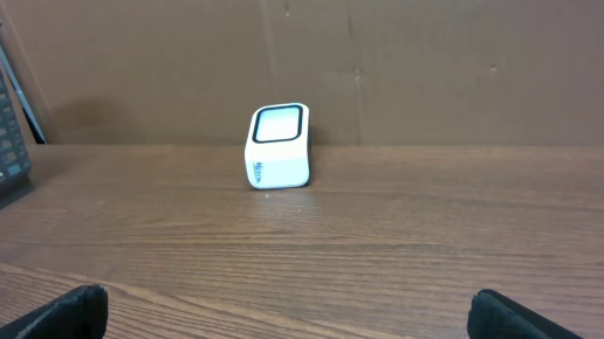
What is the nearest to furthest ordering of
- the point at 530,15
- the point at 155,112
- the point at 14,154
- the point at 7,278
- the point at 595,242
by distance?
the point at 595,242, the point at 7,278, the point at 530,15, the point at 14,154, the point at 155,112

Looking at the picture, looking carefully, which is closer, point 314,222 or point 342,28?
point 314,222

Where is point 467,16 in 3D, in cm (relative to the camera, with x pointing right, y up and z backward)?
(22.2, 20.5, -51.3)

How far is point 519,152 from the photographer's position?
548 mm

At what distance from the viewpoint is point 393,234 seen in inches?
16.36

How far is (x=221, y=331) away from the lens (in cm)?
32.5

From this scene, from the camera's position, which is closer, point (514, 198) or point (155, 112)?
point (514, 198)

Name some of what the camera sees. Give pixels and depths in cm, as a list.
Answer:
- scanner (278, 145): 52.9 cm
- brown cardboard wall (388, 40): 56.2 cm

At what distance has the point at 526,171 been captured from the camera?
49.9 centimetres

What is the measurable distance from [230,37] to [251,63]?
5.6 centimetres

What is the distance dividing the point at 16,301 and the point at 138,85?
1.600 feet

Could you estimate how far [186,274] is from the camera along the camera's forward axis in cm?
40.0

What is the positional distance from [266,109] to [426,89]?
246mm

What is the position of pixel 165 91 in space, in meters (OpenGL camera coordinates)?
(-0.273, 0.156, -0.749)

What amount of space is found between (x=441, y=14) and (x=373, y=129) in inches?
7.74

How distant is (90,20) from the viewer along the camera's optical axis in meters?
0.732

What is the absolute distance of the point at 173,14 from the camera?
663 mm

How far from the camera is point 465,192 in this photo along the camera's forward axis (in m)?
0.472
